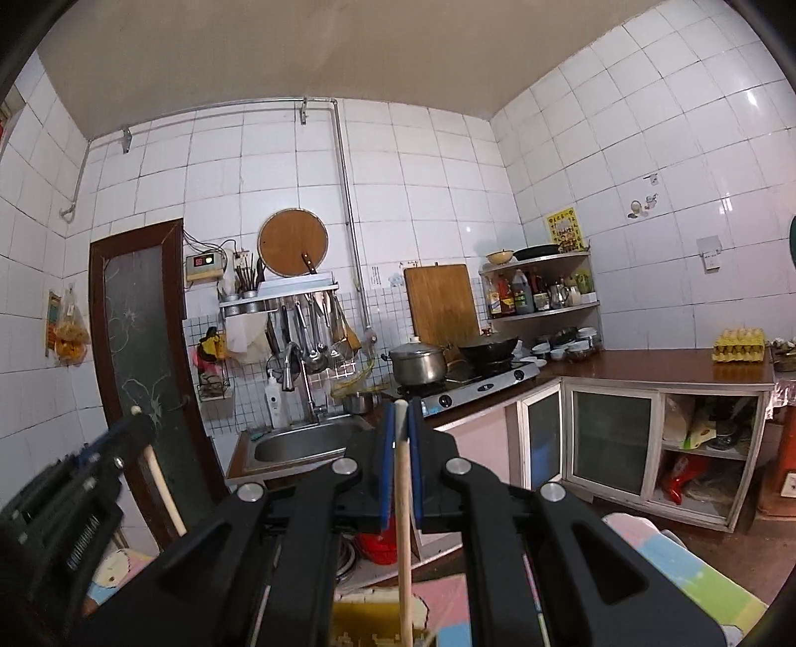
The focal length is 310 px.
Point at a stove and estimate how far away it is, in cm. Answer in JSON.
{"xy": [465, 385], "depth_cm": 127.1}
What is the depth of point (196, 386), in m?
1.265
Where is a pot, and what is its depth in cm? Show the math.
Location: (418, 362)
Edges: (394, 377), (442, 349)
Apparent size = √((442 - 394)² + (377 - 349)²) = 56 px
Actual size ≈ 24.4 cm
Depth = focal length × actual size / apparent size = 310 × 24.4 / 56 = 135.1 cm
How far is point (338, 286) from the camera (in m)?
1.497
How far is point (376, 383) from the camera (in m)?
1.581
